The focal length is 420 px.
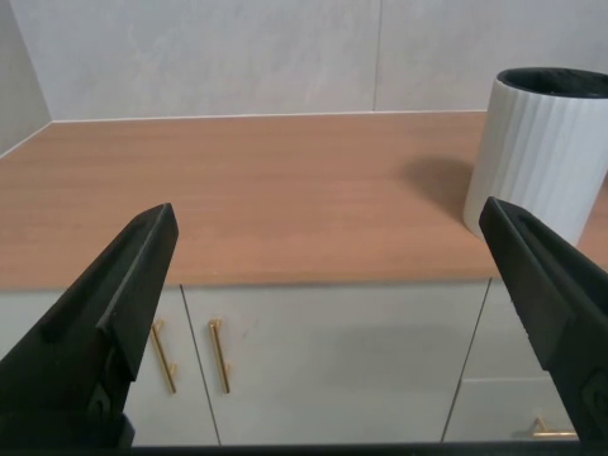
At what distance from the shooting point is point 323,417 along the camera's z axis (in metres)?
0.675

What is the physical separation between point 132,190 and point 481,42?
758 mm

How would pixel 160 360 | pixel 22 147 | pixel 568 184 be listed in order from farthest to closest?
pixel 22 147
pixel 160 360
pixel 568 184

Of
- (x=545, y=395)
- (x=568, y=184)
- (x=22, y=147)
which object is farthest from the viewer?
(x=22, y=147)

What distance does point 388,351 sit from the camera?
568 millimetres

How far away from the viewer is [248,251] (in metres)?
0.502

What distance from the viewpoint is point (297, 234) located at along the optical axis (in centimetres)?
52.9

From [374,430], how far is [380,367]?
0.624ft

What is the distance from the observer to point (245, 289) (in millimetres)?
469

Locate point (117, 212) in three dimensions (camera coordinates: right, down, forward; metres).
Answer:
(-0.267, -0.023, 0.588)

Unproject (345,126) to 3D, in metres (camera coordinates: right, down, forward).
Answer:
(0.086, -0.214, 0.872)

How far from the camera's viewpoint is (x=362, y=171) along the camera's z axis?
681mm

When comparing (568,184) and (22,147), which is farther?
(22,147)

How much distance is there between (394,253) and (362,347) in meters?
0.150

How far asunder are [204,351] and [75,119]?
67.2 cm

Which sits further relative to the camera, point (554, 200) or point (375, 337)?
point (375, 337)

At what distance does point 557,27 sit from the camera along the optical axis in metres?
0.859

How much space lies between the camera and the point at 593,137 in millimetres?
403

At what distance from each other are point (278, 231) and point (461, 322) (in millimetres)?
266

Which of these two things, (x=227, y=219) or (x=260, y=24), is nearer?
(x=227, y=219)

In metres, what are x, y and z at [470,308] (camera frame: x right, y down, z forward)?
(0.208, 0.100, 0.514)

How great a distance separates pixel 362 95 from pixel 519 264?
87.1 cm

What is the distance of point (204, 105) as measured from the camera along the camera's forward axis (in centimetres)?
92.0
